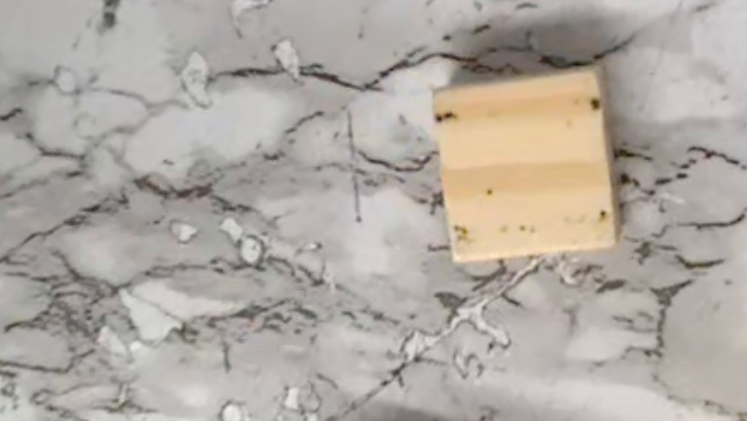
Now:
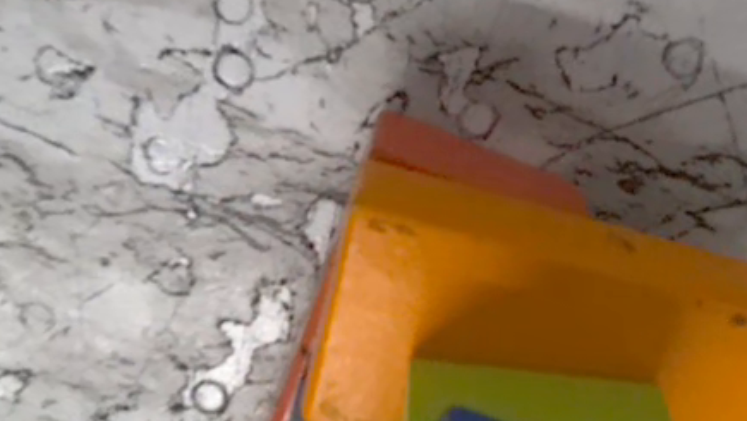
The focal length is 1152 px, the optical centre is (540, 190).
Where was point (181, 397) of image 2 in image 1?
out of view
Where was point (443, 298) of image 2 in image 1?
out of view
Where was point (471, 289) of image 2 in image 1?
out of view
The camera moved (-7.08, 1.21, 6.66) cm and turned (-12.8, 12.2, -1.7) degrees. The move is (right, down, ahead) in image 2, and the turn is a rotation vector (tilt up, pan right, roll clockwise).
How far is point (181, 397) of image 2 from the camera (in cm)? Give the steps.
In image 1: out of view, so can't triangulate
Estimated depth ~ 16.9 cm
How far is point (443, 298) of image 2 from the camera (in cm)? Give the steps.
In image 1: out of view, so can't triangulate
Estimated depth ~ 13.3 cm
